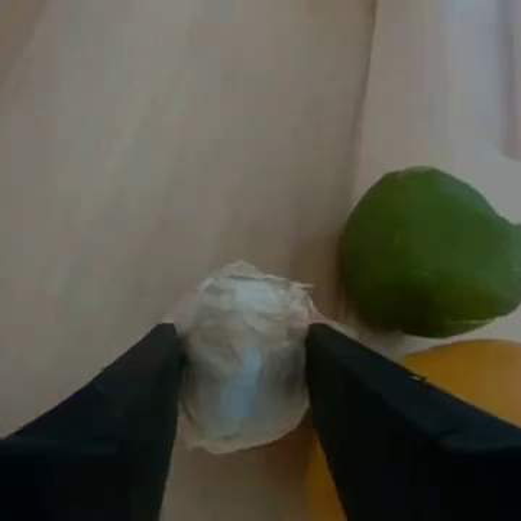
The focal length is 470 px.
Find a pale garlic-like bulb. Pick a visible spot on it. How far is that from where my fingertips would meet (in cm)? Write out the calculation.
Where the fingertips would meet: at (249, 343), depth ≈ 10.9 cm
Pale garlic-like bulb: at (238, 355), depth ≈ 9.9 cm
Ahead = object depth − fingertip depth = 9.9 − 10.9 = -1.0 cm
Right of the fingertips ≈ -0.3 cm
Down from the fingertips ≈ 0.1 cm
Straight-line distance = √(ahead² + right² + down²) = √((-1.0)² + (-0.3)² + 0.1²) = 1.0 cm
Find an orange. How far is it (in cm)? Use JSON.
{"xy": [508, 398], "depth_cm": 10.1}
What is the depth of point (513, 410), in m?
0.099
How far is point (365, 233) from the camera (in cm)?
13.9
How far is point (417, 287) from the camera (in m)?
0.128
